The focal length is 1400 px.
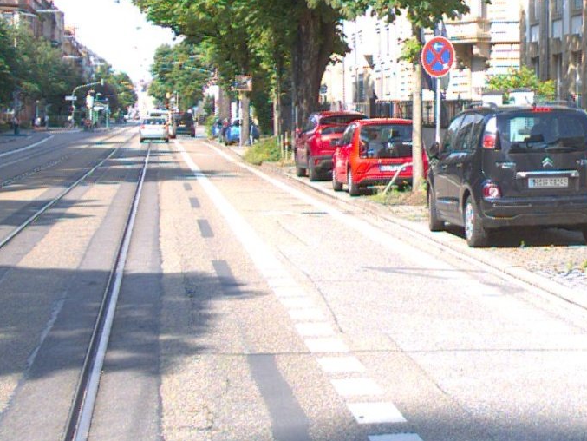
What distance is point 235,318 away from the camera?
11269 mm

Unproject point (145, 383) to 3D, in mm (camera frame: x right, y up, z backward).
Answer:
(-851, -901, -8391)

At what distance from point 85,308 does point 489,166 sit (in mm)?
6421

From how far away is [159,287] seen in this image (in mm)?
13056

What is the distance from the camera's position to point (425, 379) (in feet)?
27.9

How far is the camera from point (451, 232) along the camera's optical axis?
1973cm

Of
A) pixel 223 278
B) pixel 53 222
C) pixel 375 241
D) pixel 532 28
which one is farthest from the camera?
pixel 532 28

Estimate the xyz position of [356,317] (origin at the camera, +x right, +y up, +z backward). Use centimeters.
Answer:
(51, -73, -1120)

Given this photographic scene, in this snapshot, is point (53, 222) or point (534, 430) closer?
point (534, 430)

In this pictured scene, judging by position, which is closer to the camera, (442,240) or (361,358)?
(361,358)

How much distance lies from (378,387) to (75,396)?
5.72 feet

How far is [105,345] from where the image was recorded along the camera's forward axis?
985 cm

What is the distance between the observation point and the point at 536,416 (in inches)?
297

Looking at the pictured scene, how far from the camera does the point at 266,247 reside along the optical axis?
17.4 meters

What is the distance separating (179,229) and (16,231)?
7.22ft

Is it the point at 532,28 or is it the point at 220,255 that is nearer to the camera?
the point at 220,255

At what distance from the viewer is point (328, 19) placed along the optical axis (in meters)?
41.4

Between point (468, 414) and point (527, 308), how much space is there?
4.62 meters

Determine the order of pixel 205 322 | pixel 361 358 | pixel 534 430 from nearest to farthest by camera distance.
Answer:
pixel 534 430, pixel 361 358, pixel 205 322

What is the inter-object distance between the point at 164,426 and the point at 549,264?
28.0 ft

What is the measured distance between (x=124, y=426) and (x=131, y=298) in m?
5.38

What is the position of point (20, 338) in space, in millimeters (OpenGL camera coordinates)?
(-1898, -781, -10184)

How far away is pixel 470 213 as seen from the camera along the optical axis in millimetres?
17182
